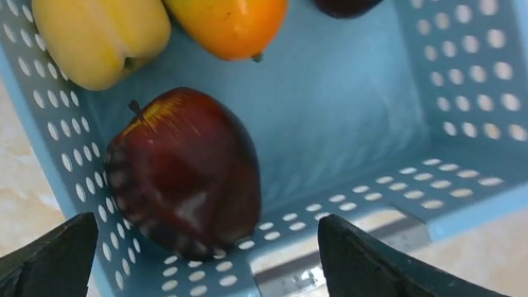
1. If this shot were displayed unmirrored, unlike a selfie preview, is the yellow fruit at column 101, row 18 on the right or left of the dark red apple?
left
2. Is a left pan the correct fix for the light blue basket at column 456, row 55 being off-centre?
no
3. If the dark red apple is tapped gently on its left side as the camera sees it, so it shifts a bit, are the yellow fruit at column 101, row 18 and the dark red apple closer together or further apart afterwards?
further apart
